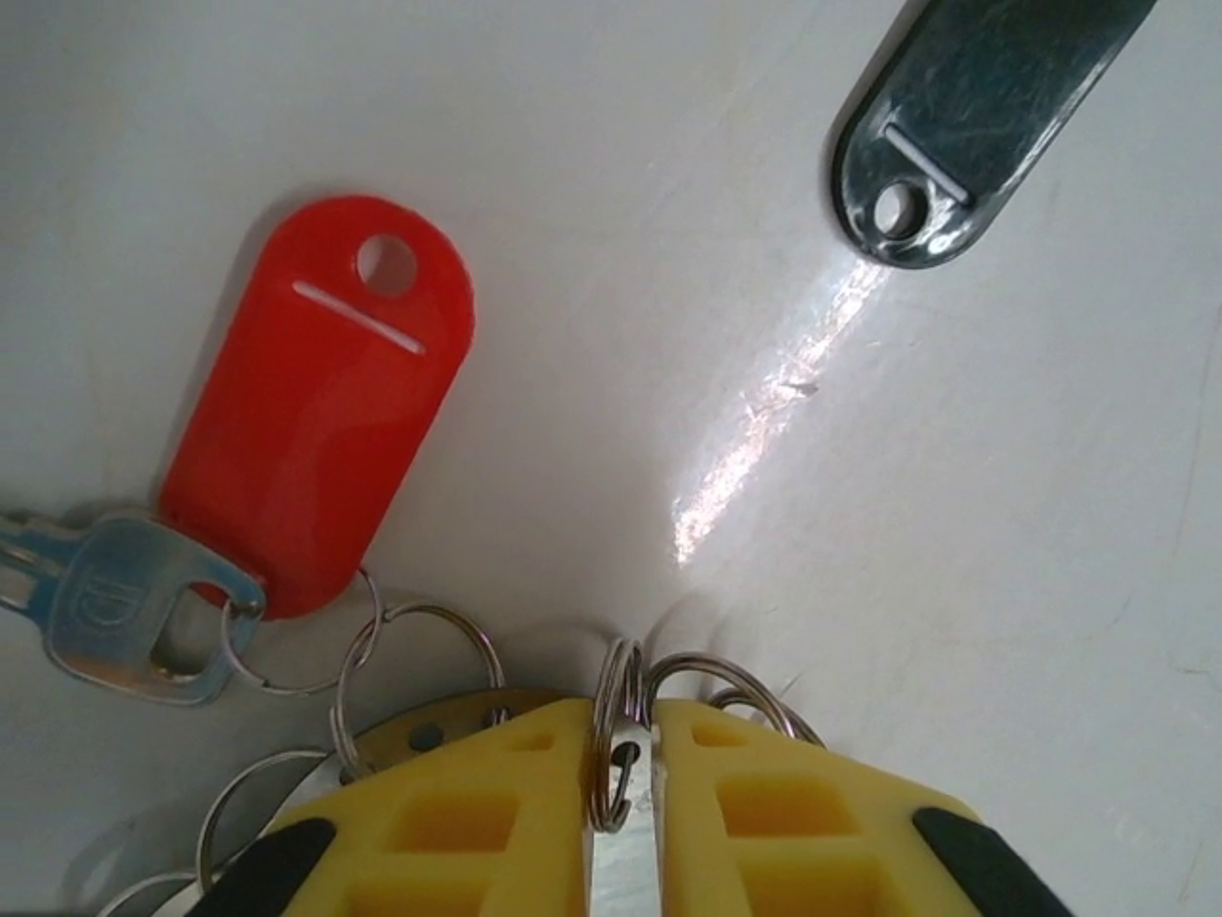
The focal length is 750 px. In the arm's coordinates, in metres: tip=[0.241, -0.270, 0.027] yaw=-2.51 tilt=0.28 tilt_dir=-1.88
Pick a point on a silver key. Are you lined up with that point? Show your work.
Silver key: pixel (100, 587)
Where the gripper would land: (620, 726)
Offset right in the picture ≈ -0.057 m
Offset up in the picture ≈ 0.026 m
Picture right, in the arm's axes = (cos(yaw), sin(yaw)) = (cos(-2.51), sin(-2.51)) = (-0.807, -0.590)
Picture up, in the arm's axes = (-sin(yaw), cos(yaw)) = (0.590, -0.807)
Move = offset right × picture right + offset up × picture up = -0.057 × (-0.807, -0.590) + 0.026 × (0.590, -0.807) = (0.061, 0.013) m
Target = tip + move = (0.241, -0.270) + (0.061, 0.013) = (0.302, -0.257) m
Distance to move = √(0.061² + 0.013²) = 0.062 m
Lined up (within 0.02 m)? 0.062 ≥ 0.02, so no
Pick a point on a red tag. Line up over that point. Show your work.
Red tag: pixel (337, 363)
Where the gripper would land: (620, 726)
Offset right in the picture ≈ -0.029 m
Offset up in the picture ≈ 0.048 m
Picture right, in the arm's axes = (cos(yaw), sin(yaw)) = (cos(-2.51), sin(-2.51)) = (-0.807, -0.590)
Picture up, in the arm's axes = (-sin(yaw), cos(yaw)) = (0.590, -0.807)
Move = offset right × picture right + offset up × picture up = -0.029 × (-0.807, -0.590) + 0.048 × (0.590, -0.807) = (0.052, -0.022) m
Target = tip + move = (0.241, -0.270) + (0.052, -0.022) = (0.293, -0.292) m
Distance to move = √(0.052² + (-0.022)²) = 0.056 m
Lined up before the move (within 0.02 m)? 0.056 ≥ 0.02, so no
